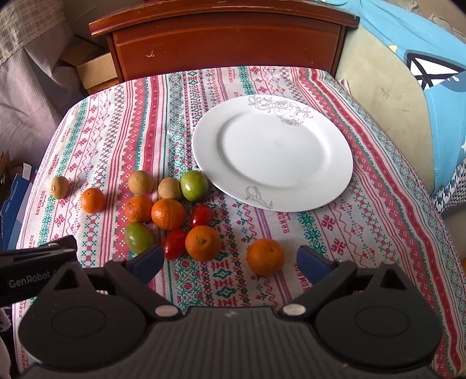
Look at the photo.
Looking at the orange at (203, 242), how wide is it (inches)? 1.3 inches
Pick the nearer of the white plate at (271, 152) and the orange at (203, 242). The orange
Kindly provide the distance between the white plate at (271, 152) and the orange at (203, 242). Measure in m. 0.147 metres
